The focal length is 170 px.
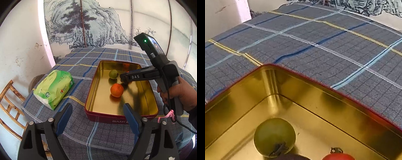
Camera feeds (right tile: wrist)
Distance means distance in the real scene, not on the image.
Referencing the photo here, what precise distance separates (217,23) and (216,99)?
911mm

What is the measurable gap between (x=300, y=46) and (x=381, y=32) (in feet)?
0.706

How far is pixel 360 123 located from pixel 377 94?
89 millimetres

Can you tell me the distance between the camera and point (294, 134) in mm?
146

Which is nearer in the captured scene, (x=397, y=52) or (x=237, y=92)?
(x=237, y=92)

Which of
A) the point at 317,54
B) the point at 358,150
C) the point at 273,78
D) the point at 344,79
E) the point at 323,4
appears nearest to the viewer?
the point at 358,150

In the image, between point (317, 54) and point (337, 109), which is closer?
point (337, 109)

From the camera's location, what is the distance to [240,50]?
32.6 centimetres

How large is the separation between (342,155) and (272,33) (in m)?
0.323

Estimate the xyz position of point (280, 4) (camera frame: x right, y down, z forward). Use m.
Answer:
(-0.104, -0.375, 0.792)

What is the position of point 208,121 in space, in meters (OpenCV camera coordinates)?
(-0.095, 0.037, 0.151)

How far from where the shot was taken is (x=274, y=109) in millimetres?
202

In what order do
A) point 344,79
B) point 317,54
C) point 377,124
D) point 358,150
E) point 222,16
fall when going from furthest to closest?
point 222,16, point 317,54, point 344,79, point 358,150, point 377,124

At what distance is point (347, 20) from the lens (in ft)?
1.462

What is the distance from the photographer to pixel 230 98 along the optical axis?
16.7cm

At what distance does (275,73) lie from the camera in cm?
19.0

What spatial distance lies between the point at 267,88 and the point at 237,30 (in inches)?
11.60

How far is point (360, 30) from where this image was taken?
39.0cm

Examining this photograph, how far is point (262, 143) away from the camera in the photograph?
138 mm

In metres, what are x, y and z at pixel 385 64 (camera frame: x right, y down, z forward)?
(0.140, -0.033, 0.277)

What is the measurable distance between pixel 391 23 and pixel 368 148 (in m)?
0.537

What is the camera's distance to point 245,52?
32.1 centimetres
